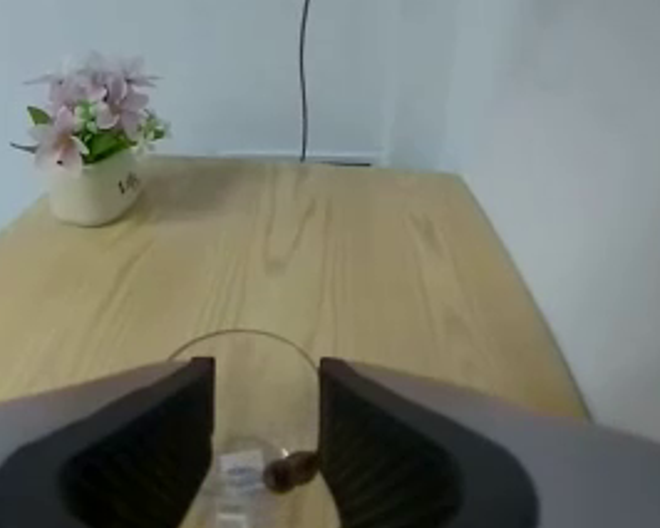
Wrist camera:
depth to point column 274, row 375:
29.8 centimeters
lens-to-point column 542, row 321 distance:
36.9 centimeters
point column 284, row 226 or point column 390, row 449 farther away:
Point column 284, row 226
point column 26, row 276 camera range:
32.2 centimeters
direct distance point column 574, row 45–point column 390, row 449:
36.1 centimeters
